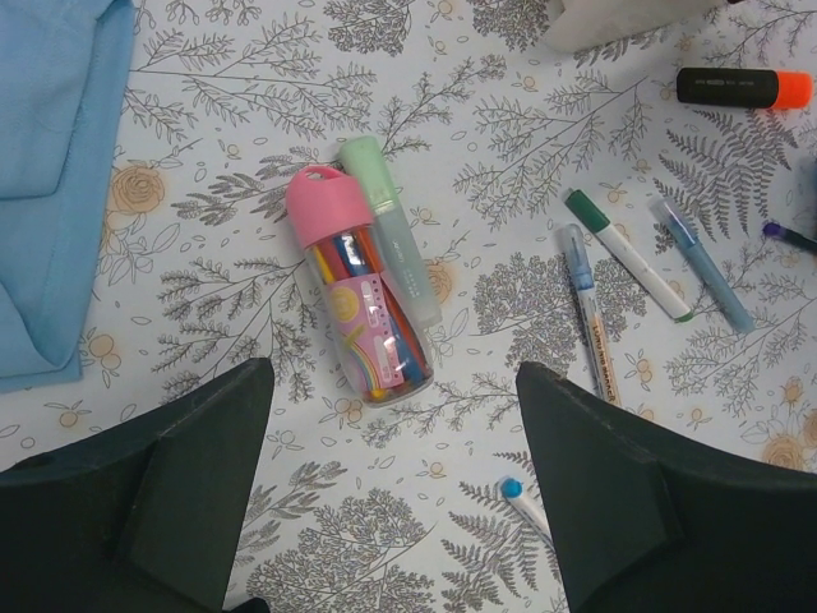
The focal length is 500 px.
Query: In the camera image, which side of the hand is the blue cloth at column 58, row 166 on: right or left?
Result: left
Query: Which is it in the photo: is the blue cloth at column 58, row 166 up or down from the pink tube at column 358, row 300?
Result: up
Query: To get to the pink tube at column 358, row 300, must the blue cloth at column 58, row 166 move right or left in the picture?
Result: right
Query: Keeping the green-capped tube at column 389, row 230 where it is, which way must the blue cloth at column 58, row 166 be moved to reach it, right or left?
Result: right
